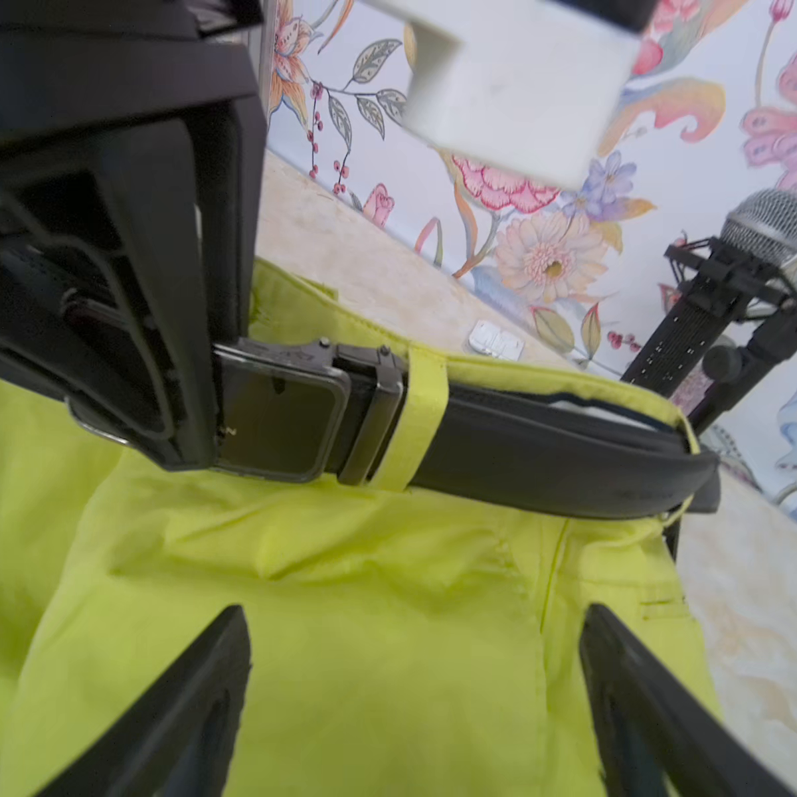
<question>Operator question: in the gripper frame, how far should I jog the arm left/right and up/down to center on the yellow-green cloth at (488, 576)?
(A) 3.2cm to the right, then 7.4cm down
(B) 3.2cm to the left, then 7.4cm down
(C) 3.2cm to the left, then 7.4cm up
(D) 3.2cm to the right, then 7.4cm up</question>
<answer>(A) 3.2cm to the right, then 7.4cm down</answer>
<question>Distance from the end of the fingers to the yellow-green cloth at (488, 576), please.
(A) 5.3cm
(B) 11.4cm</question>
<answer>(B) 11.4cm</answer>
